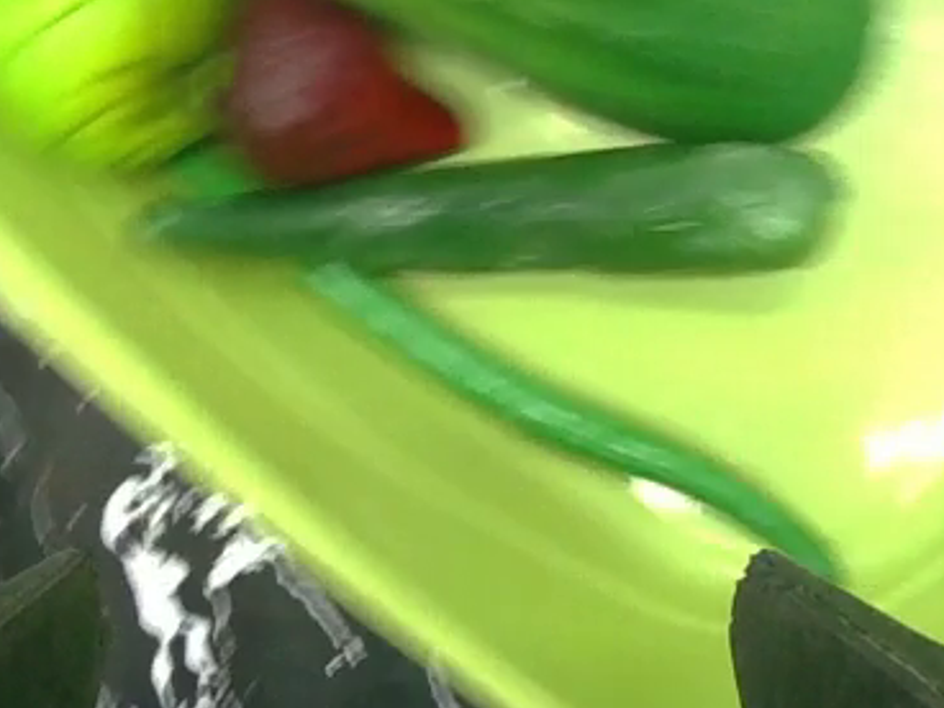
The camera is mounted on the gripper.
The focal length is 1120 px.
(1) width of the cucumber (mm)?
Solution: 26mm
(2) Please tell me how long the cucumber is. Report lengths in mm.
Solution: 158mm
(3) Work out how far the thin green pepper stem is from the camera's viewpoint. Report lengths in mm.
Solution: 283mm
